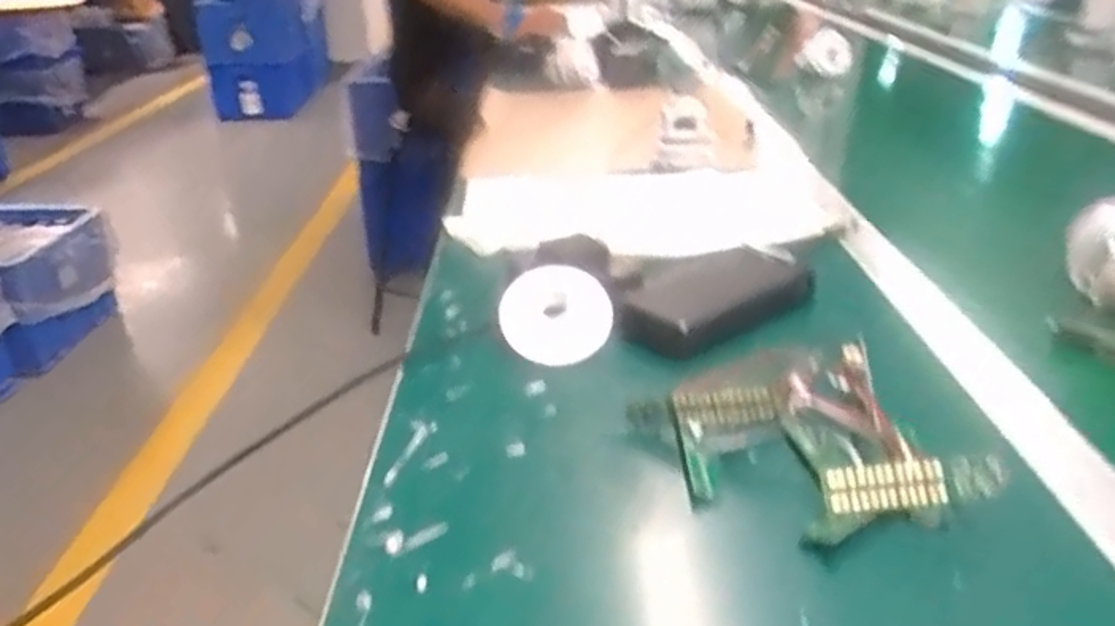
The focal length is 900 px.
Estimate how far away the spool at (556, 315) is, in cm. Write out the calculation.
Edge pixels: (497, 314), (614, 314)
Physical span ≈ 7.6 cm
Span in pixels = 614 - 497 = 117 px
Distance = focal length * physical span / span in pixels = 900 * 7.6 / 117 = 58.5 cm
